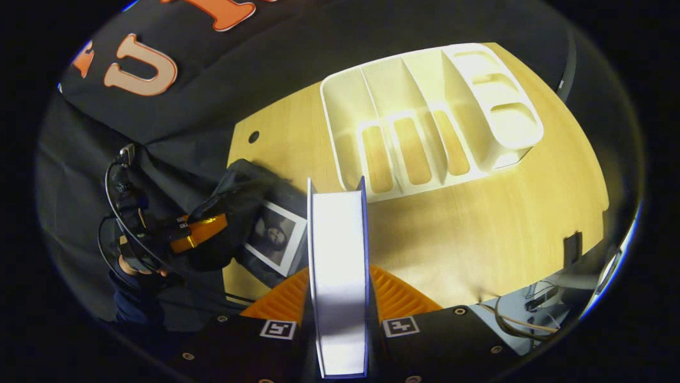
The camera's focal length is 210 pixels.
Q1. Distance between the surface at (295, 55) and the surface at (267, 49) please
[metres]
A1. approx. 0.083m

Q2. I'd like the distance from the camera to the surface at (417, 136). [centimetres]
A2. approx. 40.4cm

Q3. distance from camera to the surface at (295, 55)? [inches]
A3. approx. 17.3in

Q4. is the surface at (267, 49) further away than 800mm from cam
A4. no

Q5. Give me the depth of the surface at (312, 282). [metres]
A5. approx. 0.115m

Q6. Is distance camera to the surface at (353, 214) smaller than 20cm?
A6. yes

